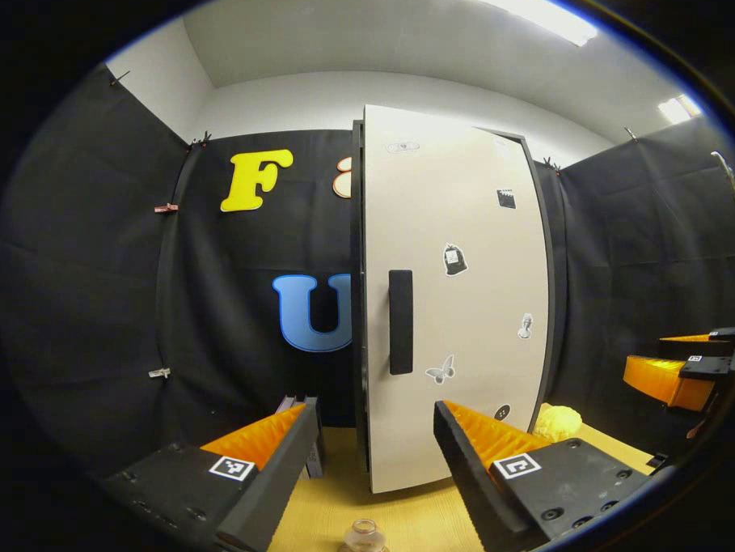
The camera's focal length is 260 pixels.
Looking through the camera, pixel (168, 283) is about 75.2 centimeters away.
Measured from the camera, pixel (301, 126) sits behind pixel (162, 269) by 20.0 centimeters.
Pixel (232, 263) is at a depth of 82.5 centimeters.
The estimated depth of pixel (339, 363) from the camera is 81.7 centimeters.
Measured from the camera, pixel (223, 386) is 77.7 centimeters away.
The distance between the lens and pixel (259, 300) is 82.1 centimeters.
